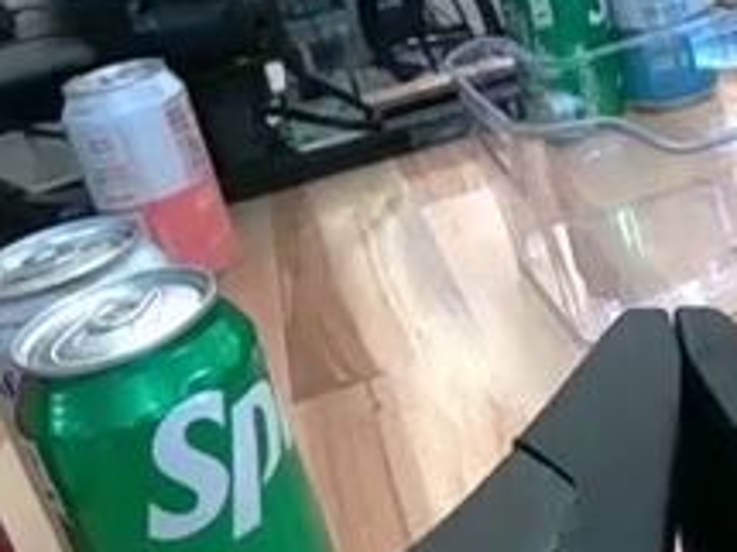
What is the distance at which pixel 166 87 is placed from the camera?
0.616 m

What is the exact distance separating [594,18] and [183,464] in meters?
0.468

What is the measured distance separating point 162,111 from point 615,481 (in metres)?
0.566

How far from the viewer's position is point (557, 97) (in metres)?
0.694

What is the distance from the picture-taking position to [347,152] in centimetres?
77.0

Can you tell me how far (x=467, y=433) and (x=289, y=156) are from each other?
376 millimetres

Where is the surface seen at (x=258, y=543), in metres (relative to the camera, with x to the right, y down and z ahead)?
(-0.027, 0.071, 0.315)

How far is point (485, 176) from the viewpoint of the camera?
0.691 m

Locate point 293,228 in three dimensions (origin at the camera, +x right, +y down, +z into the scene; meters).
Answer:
(-0.043, -0.031, 0.701)

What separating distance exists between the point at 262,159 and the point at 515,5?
20.8cm

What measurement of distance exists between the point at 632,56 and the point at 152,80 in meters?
0.295

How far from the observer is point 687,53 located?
2.261 ft

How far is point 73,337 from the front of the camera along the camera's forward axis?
31.1 cm

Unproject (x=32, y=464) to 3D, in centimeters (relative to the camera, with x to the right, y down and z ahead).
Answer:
(-8.5, 4.8, 31.3)

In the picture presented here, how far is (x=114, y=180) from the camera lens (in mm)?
622

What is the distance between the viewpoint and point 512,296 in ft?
1.761

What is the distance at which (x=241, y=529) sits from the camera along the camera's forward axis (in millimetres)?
312
